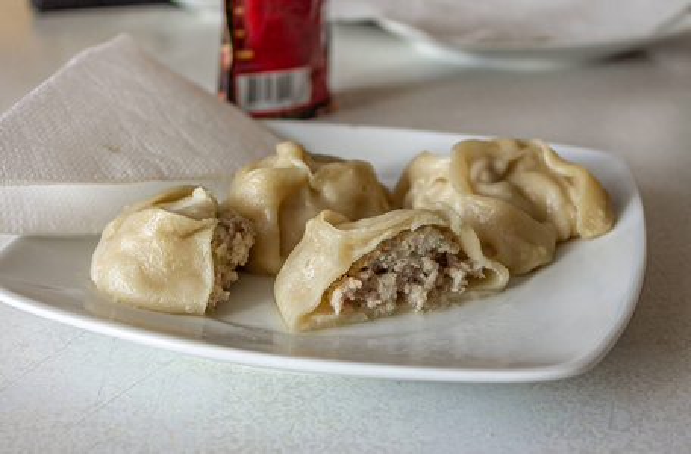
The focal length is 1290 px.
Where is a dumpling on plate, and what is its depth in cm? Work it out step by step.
Position in the image: (381, 267)
Opposite edges: (275, 285), (499, 264)
Size in the image = sqrt((499 - 275)^2 + (285 - 264)^2) = 225 px
Real size: about 7.9 cm
Depth = focal length * real size / size in the image = 1290 * 7.9 / 225 = 45.3 cm
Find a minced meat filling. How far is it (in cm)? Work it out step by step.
Position in the image: (405, 273)
Opposite edges: (328, 297), (464, 254)
Size in the image = sqrt((464 - 328)^2 + (297 - 254)^2) = 143 px
Real size: about 5.0 cm
Depth = focal length * real size / size in the image = 1290 * 5.0 / 143 = 45.1 cm
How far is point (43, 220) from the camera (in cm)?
48.7
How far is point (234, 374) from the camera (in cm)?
42.9
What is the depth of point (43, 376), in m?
0.433
